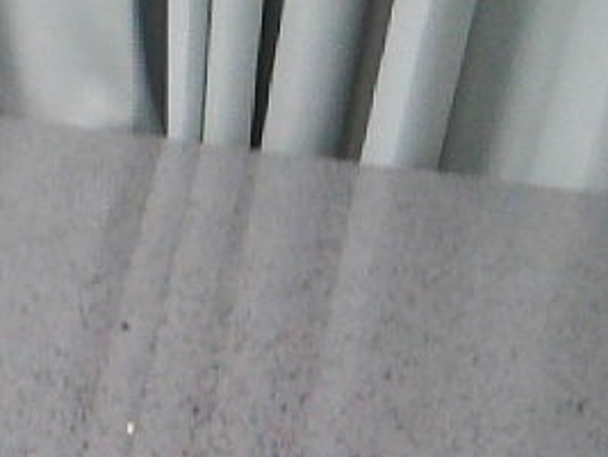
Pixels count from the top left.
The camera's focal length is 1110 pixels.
Q1. How far does the point at (472, 319) lie from the point of view of this shot, in cm? A rough figure will do.
A1. 44 centimeters.

Q2. Is the point at (60, 328) at a shallower depth than the point at (508, 117)? (Y/N)
A2. Y.

Q3. Need depth of the point at (483, 23) from the camera. Give it in cm. A rough figure will do.
A3. 65 centimeters.

Q4. which of the point at (269, 301) and the point at (554, 19) does the camera see from farther away
A4. The point at (554, 19).

Q5. Checking: how far is the point at (242, 117) from my camera right now, in cm? A rough figure will do.
A5. 66 centimeters.

